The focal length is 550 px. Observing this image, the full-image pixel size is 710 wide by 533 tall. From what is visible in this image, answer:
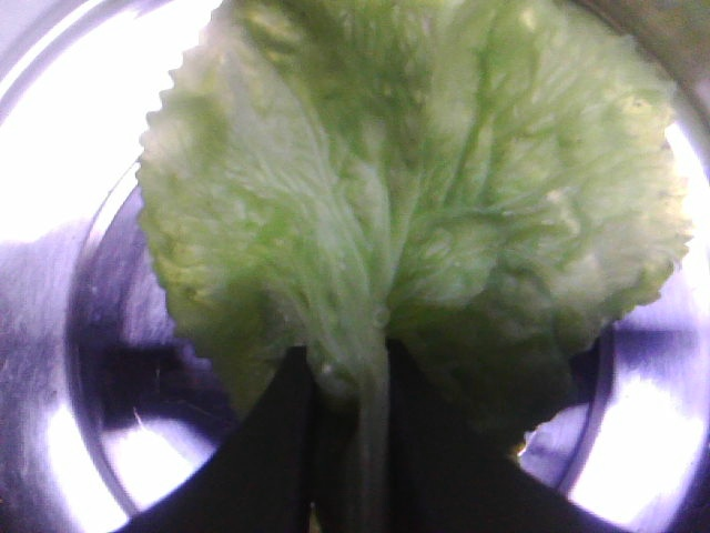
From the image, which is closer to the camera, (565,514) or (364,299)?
(565,514)

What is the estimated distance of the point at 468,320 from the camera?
11.1cm

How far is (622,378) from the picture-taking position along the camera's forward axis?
132 millimetres

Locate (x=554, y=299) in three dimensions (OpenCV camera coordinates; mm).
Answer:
(42, 11, 109)

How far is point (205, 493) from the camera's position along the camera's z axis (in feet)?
0.218

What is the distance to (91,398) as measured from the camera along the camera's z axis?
13.0cm

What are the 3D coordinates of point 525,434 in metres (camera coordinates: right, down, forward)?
(0.039, 0.041, 0.118)

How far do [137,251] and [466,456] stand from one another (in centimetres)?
9.1

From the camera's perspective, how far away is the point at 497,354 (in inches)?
4.38

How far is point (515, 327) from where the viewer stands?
11.1 cm

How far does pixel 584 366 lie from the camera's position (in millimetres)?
133

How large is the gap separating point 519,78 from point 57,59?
9.9 cm

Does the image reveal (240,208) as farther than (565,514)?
Yes

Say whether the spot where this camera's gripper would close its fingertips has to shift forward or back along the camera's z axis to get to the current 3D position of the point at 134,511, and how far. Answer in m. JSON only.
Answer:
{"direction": "forward", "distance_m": 0.034}

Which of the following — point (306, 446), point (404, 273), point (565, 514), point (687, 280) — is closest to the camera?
point (565, 514)

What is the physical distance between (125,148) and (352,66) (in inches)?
2.31

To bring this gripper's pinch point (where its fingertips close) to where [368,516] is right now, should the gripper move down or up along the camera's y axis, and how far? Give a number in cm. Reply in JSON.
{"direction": "down", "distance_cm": 1.8}

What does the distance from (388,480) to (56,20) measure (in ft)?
0.388

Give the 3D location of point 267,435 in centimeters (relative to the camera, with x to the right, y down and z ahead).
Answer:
(-1.1, 2.8, 8.1)

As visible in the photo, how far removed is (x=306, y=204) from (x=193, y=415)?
0.062 metres

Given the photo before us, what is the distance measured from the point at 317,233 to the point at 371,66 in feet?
0.110

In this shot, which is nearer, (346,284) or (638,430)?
(346,284)

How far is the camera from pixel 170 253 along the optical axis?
108 mm

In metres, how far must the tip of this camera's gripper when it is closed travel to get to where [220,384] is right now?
0.031

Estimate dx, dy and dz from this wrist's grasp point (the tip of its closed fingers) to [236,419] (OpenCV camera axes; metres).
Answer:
(-0.033, 0.025, 0.053)

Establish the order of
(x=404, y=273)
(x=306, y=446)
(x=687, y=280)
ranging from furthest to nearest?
(x=687, y=280) > (x=404, y=273) > (x=306, y=446)

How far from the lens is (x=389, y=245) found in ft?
0.348
